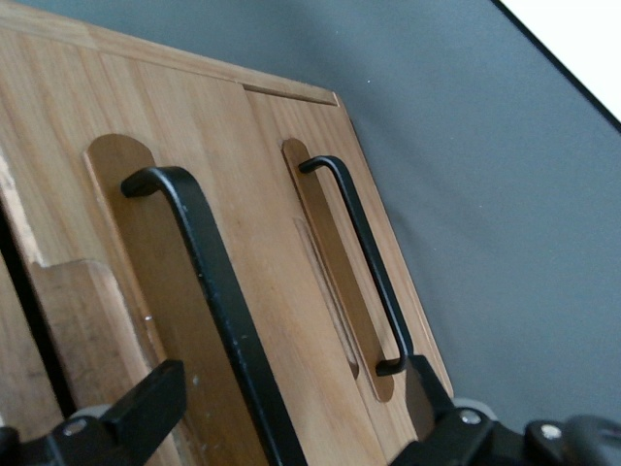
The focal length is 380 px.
Depth reading at the thin black bar handle @ [209, 263]? Measure in centimeters. Format: JSON Answer: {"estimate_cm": 13.7}
Quick one: point [333, 418] nearer the lens than point [71, 217]? Format: JSON Answer: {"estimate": false}
Report the depth value at point [343, 116]. Measure in centimeters. Format: JSON Answer: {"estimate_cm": 37.4}
Let me know the depth of point [40, 168]. Measure in centimeters. Format: JSON Answer: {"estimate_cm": 12.7}
Would point [37, 227] be more than 16 centimetres from the camera in this shot? Format: JSON Answer: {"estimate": false}
So how far away from us is point [94, 114] in this picture? Measure in centimeters. Format: JSON Answer: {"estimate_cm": 15.0}
Please compute the straight-line distance between point [94, 114] and the thin black bar handle @ [209, 263]. Measure in centimeters. Format: JSON Answer: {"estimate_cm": 7.9}
please estimate depth for point [280, 424]
Measure in centimeters. Format: JSON Answer: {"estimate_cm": 14.0}
